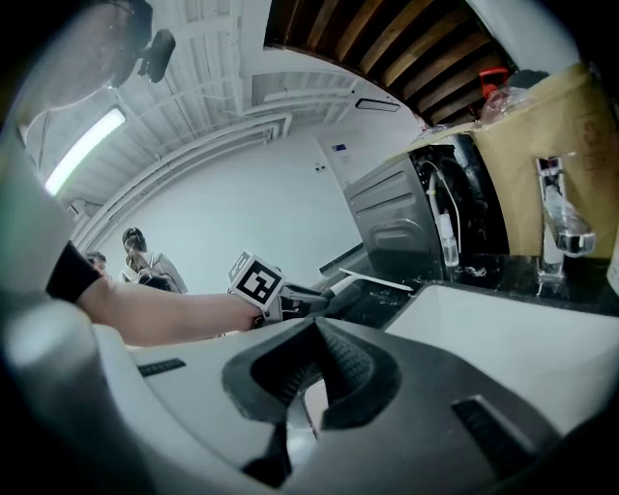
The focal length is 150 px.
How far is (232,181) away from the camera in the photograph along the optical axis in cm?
180.1

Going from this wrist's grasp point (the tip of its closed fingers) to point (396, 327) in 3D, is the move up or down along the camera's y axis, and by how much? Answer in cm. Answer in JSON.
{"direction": "down", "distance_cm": 8.4}

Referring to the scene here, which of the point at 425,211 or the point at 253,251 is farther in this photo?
the point at 253,251

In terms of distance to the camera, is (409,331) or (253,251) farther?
(253,251)

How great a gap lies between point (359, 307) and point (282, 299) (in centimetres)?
15.9

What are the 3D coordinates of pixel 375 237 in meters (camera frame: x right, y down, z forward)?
(0.359, -0.047, 0.820)

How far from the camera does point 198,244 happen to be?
5.517ft

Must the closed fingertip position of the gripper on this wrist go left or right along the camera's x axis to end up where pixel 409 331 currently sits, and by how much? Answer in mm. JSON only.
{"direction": "right", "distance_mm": 156}

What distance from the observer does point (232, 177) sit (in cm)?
179.8

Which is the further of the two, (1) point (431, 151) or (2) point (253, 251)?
(2) point (253, 251)

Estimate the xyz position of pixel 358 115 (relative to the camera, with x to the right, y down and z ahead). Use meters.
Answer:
(0.943, -2.815, 2.466)

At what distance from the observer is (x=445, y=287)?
0.22 metres

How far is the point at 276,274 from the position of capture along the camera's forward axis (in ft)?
0.72

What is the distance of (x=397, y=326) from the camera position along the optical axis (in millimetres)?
206

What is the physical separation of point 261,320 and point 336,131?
3.12 metres

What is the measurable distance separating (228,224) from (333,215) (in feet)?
5.12

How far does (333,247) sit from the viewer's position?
2304mm

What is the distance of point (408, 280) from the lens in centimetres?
28.0

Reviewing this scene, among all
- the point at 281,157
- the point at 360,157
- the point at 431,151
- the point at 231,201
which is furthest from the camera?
the point at 360,157

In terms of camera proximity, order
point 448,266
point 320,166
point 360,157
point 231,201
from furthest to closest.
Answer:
point 360,157 → point 320,166 → point 231,201 → point 448,266

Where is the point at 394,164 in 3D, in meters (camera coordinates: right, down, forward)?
(0.324, -0.329, 0.508)

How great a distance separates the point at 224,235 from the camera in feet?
5.89

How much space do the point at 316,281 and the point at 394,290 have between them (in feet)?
6.59

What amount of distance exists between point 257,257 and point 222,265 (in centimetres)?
198.6

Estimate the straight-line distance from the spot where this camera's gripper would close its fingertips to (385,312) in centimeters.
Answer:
20.1

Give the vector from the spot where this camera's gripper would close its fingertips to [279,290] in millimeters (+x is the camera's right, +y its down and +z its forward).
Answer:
(-49, 18, 113)

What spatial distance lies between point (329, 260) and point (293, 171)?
1496 millimetres
